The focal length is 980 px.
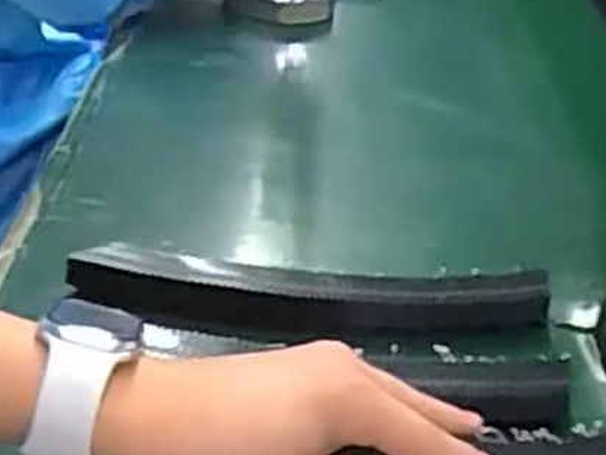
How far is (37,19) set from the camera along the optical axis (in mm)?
968

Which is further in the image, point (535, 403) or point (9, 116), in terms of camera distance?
point (9, 116)

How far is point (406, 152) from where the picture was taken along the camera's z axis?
2.404 feet

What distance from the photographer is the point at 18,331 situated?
0.380 meters

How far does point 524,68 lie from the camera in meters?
0.913

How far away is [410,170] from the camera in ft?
2.340

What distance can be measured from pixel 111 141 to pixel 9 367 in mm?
362

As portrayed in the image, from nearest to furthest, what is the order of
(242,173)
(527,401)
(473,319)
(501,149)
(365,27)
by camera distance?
1. (527,401)
2. (473,319)
3. (242,173)
4. (501,149)
5. (365,27)

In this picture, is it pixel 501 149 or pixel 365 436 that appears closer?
pixel 365 436

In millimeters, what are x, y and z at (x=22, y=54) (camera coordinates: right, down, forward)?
(-287, -176, 1020)

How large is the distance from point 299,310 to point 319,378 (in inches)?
5.43

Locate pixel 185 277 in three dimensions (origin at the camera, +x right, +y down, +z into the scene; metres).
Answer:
(-0.064, 0.027, 0.533)

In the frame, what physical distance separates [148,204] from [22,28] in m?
0.418

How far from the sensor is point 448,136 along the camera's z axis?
30.31 inches

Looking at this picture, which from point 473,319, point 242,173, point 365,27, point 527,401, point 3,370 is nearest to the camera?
point 3,370

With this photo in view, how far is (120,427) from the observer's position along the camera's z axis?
0.372 metres

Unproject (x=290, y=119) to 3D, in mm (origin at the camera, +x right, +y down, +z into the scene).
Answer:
(-10, -85, 779)

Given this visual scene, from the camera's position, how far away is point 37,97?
3.483ft

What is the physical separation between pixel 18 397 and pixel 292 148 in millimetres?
402

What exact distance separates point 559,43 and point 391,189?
0.355 metres

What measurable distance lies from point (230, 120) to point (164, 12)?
0.758ft

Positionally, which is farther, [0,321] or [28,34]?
[28,34]

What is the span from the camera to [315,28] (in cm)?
95.4
